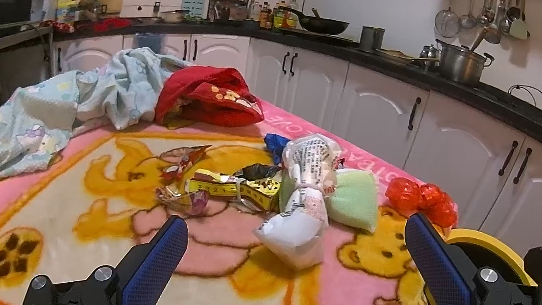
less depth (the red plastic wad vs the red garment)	The red plastic wad.
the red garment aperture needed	119 millimeters.
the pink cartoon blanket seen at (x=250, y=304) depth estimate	211 millimeters.
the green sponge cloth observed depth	336 millimeters.
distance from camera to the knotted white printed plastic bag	261 millimeters.
